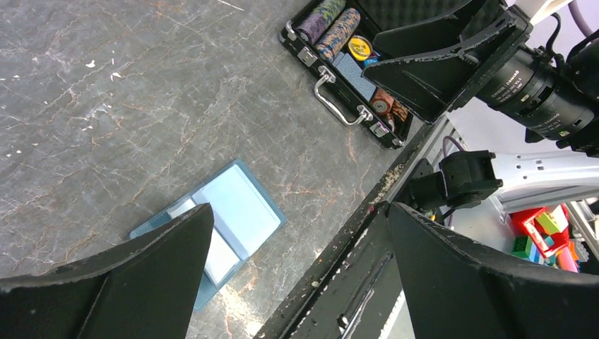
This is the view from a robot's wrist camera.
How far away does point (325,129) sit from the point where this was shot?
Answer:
The estimated depth of point (325,129) from the camera is 51 cm.
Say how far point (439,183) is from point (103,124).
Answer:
Measured in 3D, the distance from point (439,183) to point (103,124) is 49 cm.
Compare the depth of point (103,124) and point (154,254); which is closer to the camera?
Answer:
Depth-wise, of point (103,124) and point (154,254), the nearer is point (154,254).
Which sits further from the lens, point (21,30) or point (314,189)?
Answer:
Depth comparison of point (314,189) and point (21,30): the farther is point (314,189).
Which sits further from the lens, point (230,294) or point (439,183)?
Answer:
Looking at point (439,183) and point (230,294), the one further back is point (439,183).
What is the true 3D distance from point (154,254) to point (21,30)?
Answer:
The segment joining point (154,254) and point (21,30) has a length of 36 cm.
